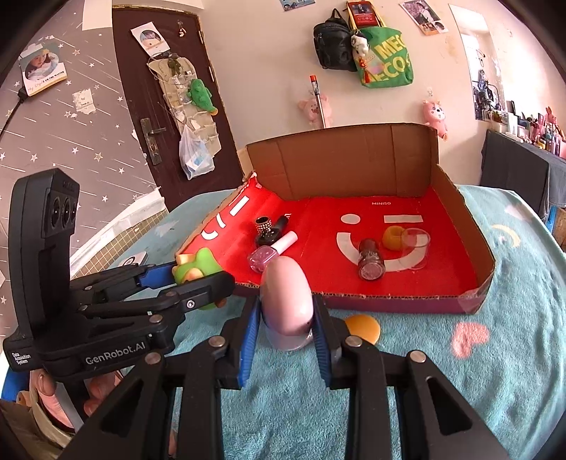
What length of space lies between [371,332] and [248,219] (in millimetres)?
283

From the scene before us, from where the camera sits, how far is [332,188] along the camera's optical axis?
40.1cm

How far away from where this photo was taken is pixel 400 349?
6.26 inches

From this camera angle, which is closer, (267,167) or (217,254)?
(217,254)

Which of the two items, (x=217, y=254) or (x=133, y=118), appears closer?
(x=217, y=254)

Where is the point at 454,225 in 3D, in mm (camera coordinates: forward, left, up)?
(216, -220, 26)

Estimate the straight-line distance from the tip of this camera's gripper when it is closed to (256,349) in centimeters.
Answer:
10.2

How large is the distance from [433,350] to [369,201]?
28.7cm

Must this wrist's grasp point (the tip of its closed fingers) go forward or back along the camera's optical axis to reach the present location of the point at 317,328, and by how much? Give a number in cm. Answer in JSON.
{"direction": "back", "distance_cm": 3.5}

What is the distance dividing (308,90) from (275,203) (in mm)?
1132

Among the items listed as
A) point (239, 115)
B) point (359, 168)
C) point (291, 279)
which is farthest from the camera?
point (239, 115)

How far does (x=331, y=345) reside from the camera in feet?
0.253

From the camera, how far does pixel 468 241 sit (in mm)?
171

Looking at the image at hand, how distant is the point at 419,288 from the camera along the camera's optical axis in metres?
0.200

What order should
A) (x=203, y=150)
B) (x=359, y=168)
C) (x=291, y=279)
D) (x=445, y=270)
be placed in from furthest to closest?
(x=203, y=150)
(x=359, y=168)
(x=445, y=270)
(x=291, y=279)

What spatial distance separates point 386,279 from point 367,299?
0.069 meters

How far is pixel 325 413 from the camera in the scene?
0.133 metres

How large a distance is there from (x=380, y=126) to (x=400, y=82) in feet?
3.272

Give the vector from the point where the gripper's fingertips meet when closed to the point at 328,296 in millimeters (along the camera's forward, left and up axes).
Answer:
(55, -38, -8)

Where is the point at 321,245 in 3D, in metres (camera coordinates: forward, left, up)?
(0.302, -0.052, 0.000)

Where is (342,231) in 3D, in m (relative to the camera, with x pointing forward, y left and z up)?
(0.317, -0.089, 0.022)

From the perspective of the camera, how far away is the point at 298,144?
14.56 inches

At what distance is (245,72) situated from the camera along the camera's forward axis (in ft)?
3.669

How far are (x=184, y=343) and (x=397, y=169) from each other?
0.418 meters

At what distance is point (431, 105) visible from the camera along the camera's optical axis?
0.847 metres

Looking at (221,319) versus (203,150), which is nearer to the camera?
(221,319)

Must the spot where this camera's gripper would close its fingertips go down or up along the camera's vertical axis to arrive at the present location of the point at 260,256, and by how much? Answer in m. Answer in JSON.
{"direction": "up", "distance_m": 0.023}
